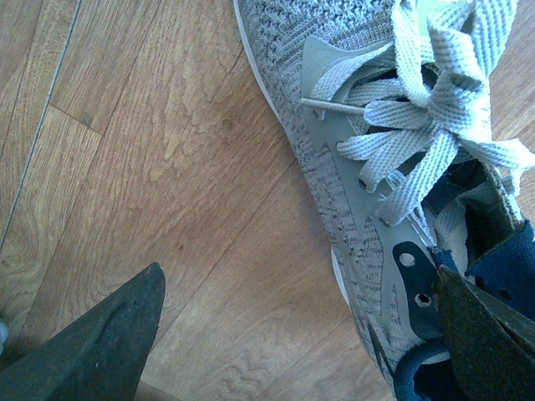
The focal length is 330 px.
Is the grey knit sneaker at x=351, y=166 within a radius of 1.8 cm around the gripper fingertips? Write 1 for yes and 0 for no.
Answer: 0
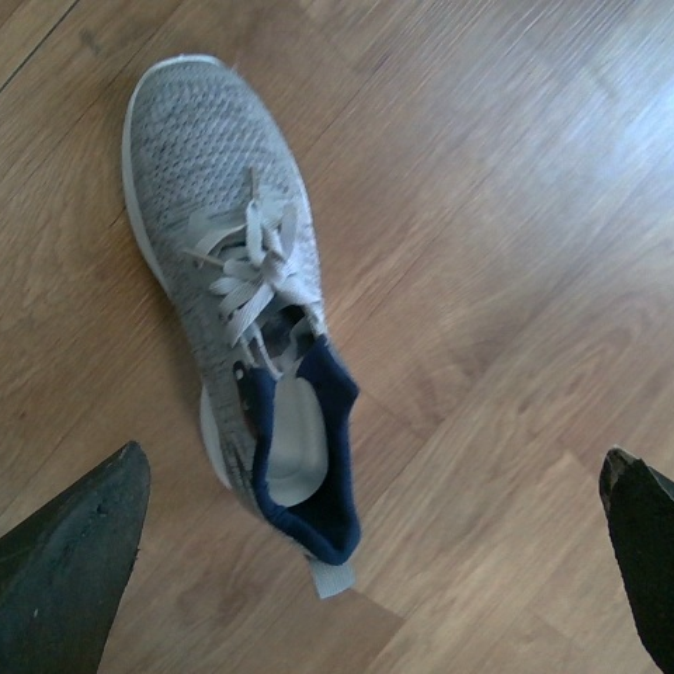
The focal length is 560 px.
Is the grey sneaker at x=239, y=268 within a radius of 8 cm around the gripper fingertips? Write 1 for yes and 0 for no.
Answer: 0
